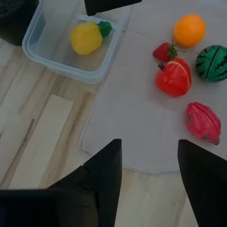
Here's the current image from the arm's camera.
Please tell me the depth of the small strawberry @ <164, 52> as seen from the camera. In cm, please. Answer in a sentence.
The camera is separated from the small strawberry @ <164, 52> by 35.5 centimetres.
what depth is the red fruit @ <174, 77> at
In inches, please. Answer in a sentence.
The range from the camera to the red fruit @ <174, 77> is 12.8 inches.
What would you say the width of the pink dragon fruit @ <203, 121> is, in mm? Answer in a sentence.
To grasp the pink dragon fruit @ <203, 121>, the gripper must open about 58 millimetres.
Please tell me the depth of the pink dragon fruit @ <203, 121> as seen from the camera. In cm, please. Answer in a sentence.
The depth of the pink dragon fruit @ <203, 121> is 31.9 centimetres.
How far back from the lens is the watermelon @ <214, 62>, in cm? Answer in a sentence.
The watermelon @ <214, 62> lies at roughly 32.2 centimetres from the camera.
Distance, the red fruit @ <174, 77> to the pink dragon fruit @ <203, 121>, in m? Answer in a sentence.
A straight line from the red fruit @ <174, 77> to the pink dragon fruit @ <203, 121> would be 0.083 metres long.
